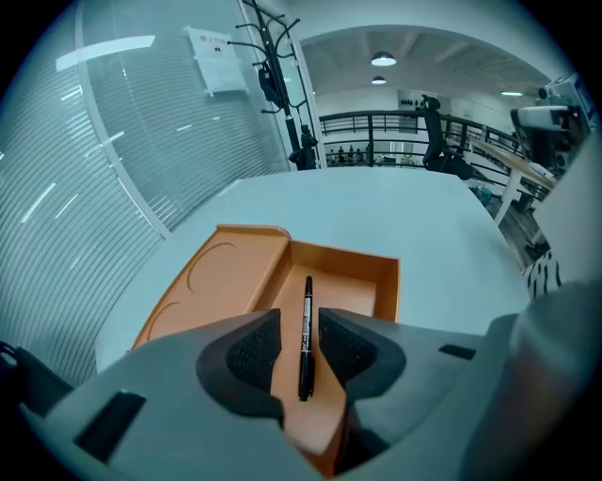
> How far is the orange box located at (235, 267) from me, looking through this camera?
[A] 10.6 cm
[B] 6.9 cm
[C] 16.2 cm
C
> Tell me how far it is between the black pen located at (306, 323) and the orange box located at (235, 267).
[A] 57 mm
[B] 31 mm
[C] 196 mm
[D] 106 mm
D
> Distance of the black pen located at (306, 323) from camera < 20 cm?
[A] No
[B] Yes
B
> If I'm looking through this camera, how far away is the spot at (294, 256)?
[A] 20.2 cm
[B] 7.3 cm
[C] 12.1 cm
A
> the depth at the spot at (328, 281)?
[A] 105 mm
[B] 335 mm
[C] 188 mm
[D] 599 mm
C
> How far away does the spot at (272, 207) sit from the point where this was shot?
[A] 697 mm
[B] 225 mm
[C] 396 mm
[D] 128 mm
C
